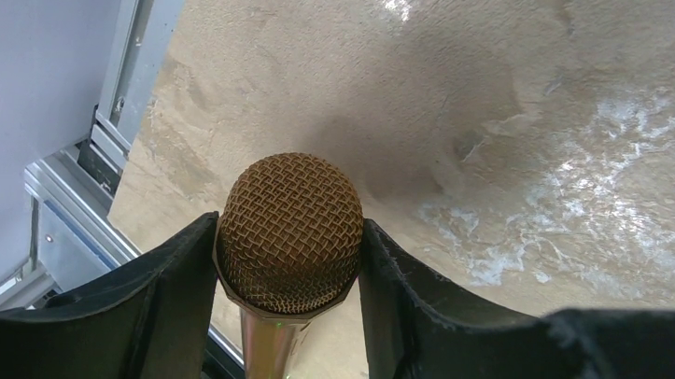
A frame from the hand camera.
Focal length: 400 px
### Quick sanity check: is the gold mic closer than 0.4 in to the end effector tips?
no

